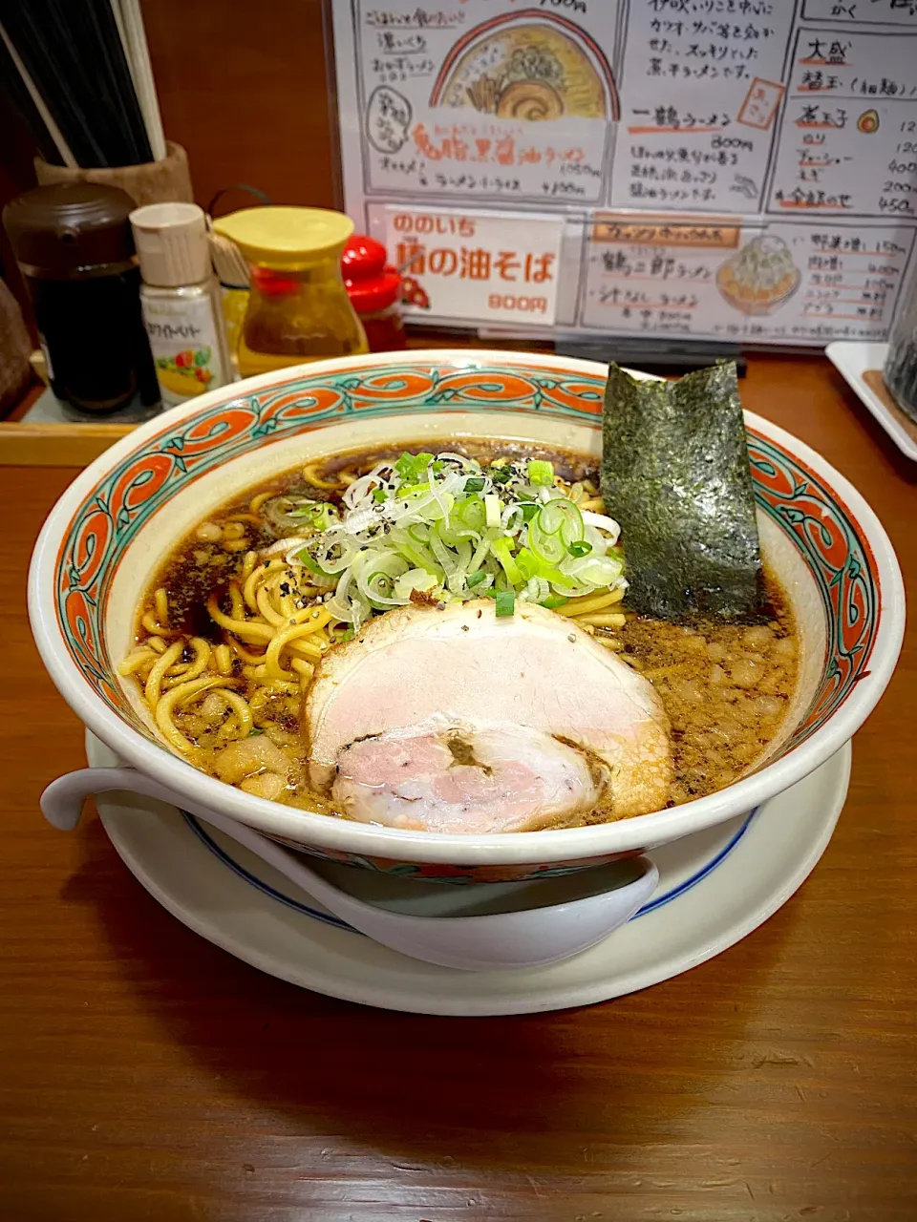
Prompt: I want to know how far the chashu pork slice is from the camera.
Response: Approx. 29.9 centimeters.

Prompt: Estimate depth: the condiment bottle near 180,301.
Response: Approx. 42.6 centimeters.

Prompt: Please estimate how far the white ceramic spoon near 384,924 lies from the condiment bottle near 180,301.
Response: Approx. 27.1 centimeters.

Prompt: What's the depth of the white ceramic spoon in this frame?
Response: Approx. 25.2 centimeters.

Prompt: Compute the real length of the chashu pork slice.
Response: Approx. 9.7 centimeters.

